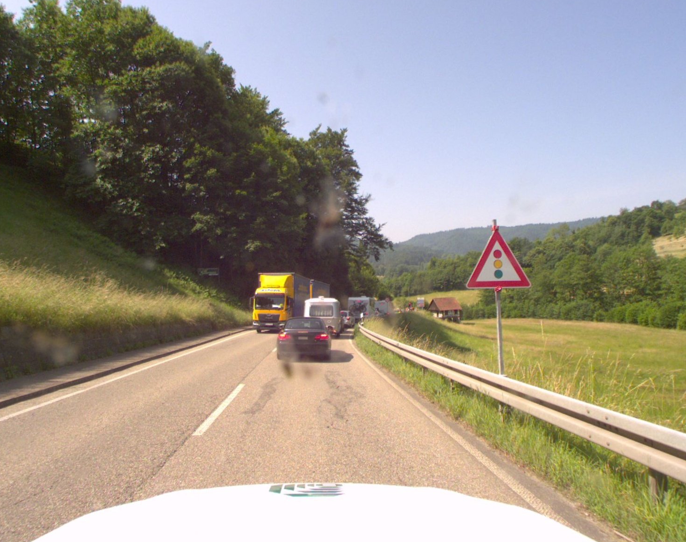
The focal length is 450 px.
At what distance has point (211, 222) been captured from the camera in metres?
40.4

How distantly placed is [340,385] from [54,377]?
6.56 m

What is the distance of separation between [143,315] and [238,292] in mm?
26524

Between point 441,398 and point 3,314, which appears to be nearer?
point 441,398

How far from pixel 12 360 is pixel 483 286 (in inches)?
400

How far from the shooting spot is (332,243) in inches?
2284

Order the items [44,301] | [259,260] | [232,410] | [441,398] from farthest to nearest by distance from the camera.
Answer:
[259,260]
[44,301]
[441,398]
[232,410]

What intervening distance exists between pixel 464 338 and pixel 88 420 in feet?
205

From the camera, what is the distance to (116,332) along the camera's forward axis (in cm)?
1515

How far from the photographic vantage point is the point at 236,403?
7251mm

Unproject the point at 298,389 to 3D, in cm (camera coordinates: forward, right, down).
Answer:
(867, -90, 230)

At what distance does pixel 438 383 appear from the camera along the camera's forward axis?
8020 mm

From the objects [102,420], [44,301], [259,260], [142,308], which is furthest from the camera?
[259,260]

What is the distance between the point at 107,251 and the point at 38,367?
89.1 ft

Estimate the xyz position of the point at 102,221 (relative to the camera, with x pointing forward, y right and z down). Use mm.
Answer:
(40379, -22398, -4531)

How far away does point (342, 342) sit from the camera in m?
21.9

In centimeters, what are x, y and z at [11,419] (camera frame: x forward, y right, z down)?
(607, -491, 216)

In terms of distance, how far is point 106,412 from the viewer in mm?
6600

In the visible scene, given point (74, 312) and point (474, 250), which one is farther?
point (74, 312)

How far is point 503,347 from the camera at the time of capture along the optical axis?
63019 millimetres

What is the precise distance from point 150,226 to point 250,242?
9.93 meters

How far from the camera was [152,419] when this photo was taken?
6.16 metres
